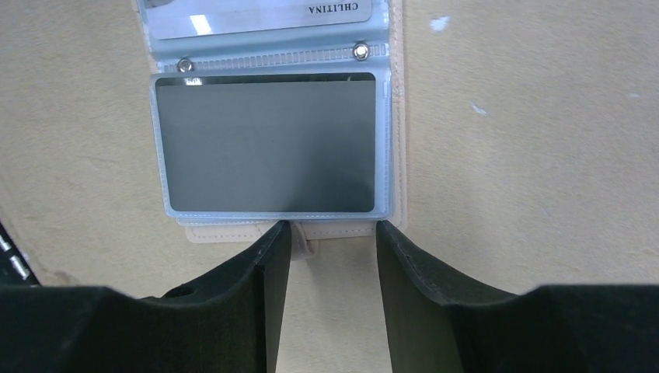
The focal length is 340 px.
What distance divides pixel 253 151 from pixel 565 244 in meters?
0.142

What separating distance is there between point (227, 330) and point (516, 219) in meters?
0.131

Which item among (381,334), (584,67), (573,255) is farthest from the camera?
(381,334)

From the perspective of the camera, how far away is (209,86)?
0.434 feet

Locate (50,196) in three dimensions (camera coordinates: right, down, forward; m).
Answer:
(-0.141, 0.002, 0.164)

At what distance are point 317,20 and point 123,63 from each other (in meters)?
0.085

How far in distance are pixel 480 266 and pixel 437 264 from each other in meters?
0.074

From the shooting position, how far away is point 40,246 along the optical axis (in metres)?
0.174

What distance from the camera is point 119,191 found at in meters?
0.160

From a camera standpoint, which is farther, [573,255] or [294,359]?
[294,359]

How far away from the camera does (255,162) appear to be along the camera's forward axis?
0.138 meters

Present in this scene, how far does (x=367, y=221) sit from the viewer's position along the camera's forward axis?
0.500 ft

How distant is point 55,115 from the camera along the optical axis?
5.96 inches

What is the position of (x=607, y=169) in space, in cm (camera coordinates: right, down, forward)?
(11.2, -0.9, 13.8)

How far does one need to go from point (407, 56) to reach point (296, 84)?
45mm

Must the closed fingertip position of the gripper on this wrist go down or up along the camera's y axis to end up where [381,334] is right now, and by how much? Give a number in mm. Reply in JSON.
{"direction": "down", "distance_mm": 57}

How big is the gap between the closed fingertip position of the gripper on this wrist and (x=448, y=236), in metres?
0.053

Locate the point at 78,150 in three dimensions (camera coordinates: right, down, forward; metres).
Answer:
(-0.120, -0.020, 0.156)

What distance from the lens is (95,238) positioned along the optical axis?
0.555ft

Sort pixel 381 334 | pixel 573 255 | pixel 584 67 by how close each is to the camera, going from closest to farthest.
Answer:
pixel 584 67 → pixel 573 255 → pixel 381 334

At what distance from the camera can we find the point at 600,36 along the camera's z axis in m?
0.124

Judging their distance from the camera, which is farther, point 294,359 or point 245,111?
point 294,359

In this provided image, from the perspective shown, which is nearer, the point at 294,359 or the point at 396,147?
the point at 396,147

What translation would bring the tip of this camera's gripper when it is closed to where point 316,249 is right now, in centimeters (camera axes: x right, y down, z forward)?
(-0.7, 1.2, 1.0)

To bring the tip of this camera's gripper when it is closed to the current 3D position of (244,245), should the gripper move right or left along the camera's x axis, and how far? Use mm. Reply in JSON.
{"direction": "left", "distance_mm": 43}

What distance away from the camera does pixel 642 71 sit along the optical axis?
0.126 meters
